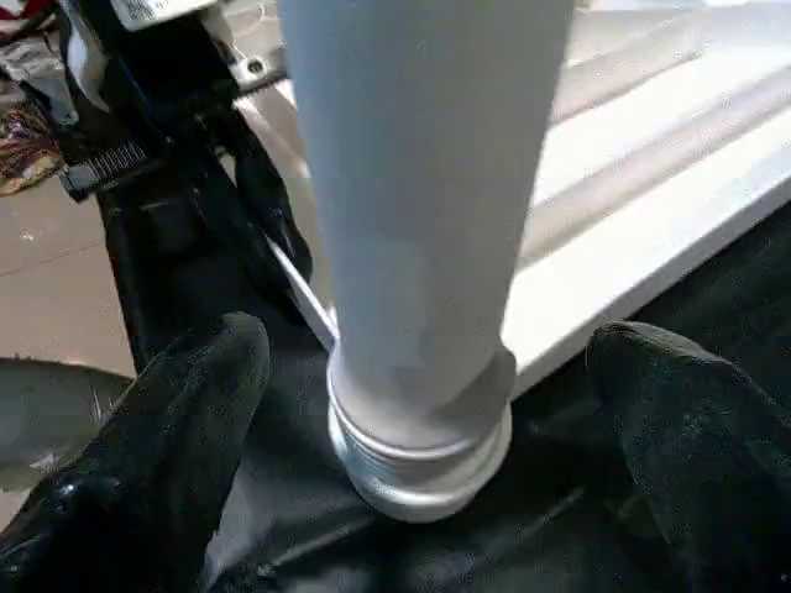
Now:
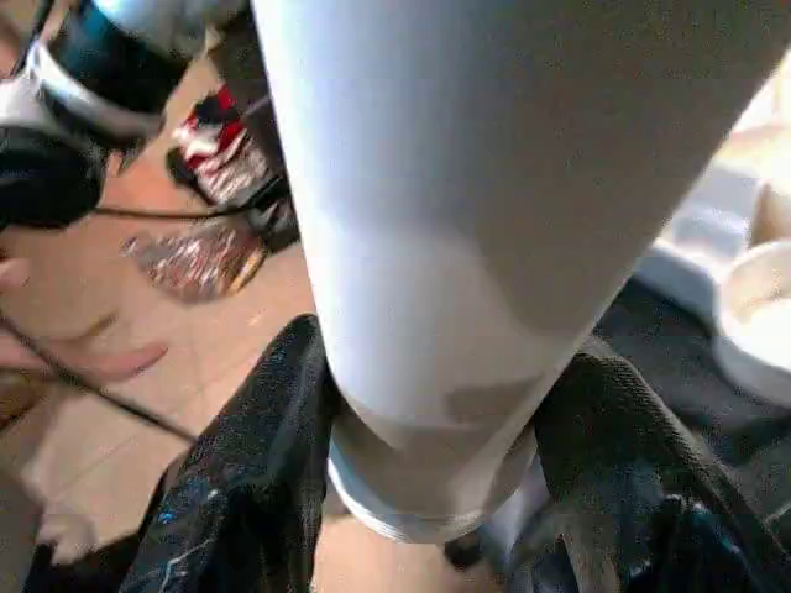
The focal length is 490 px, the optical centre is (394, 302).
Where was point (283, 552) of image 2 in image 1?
on the gripper
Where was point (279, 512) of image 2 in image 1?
on the gripper
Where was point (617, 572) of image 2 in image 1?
on the gripper
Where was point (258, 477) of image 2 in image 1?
on the gripper
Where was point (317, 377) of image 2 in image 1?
on the gripper
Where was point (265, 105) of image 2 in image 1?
out of view
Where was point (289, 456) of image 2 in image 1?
on the gripper
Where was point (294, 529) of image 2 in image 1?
on the gripper
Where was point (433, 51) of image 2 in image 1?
out of view
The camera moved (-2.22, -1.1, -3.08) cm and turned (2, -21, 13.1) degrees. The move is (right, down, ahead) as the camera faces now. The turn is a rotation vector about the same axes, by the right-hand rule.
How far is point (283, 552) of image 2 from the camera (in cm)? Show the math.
In image 1: it moves with the camera, so can't triangulate
Depth ≈ 6.6 cm
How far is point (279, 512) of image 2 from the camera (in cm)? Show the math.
In image 1: it moves with the camera, so can't triangulate
Depth ≈ 6.2 cm
